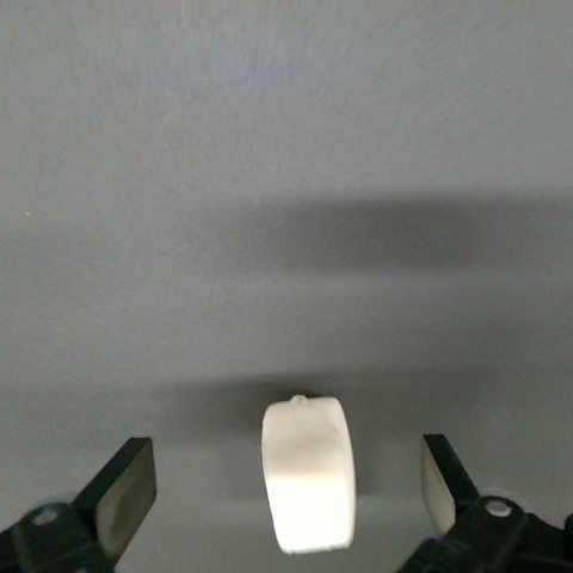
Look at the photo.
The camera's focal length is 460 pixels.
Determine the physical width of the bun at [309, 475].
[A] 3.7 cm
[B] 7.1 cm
[A] 3.7 cm
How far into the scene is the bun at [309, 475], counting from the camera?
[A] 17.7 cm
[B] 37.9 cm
[A] 17.7 cm
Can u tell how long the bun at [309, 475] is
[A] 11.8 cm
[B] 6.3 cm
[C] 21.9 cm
[B] 6.3 cm
